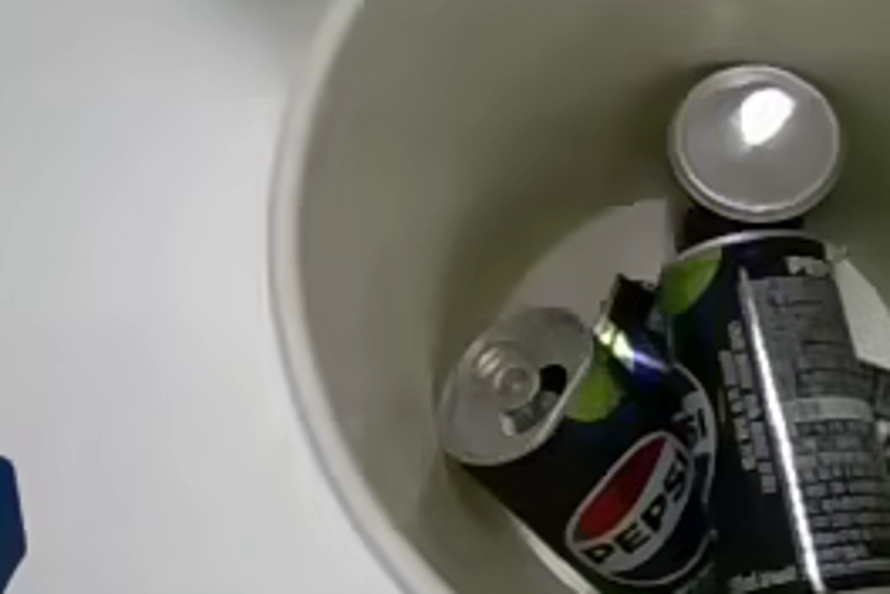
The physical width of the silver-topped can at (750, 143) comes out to 5.0 cm.
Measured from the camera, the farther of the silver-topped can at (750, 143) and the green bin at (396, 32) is the silver-topped can.
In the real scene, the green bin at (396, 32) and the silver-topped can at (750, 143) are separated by 12.9 cm, point to point.
